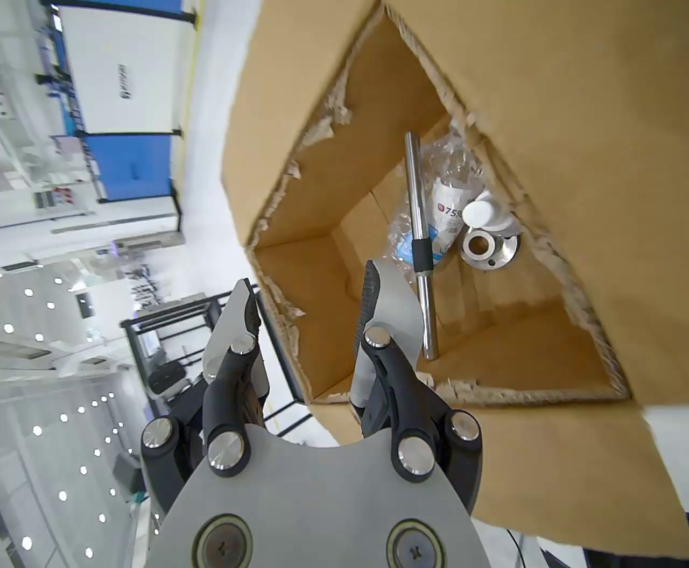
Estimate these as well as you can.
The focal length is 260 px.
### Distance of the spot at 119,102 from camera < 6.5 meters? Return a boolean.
true

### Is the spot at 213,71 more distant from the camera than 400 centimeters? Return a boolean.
false

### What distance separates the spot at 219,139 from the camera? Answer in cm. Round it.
Close to 247 centimeters.

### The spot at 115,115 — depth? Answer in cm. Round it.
Roughly 279 centimeters.

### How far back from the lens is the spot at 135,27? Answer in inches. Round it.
Somewhere near 80 inches.

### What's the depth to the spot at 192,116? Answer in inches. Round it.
Depth: 113 inches.

